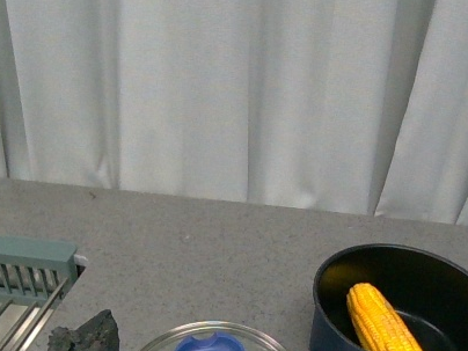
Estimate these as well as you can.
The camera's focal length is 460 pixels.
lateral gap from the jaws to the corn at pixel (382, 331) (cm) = right: 9.5
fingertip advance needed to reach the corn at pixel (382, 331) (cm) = 23.8
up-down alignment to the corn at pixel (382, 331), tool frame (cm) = down: 20.6
